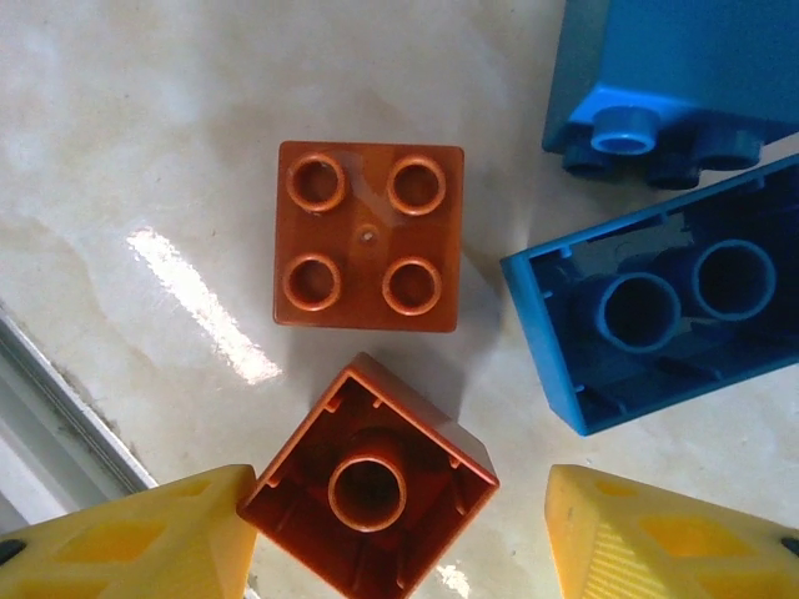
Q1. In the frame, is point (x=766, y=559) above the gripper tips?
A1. no

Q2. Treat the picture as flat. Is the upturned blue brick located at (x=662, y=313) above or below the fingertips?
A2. above

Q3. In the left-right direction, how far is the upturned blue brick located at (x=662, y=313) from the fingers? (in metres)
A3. right 0.043 metres

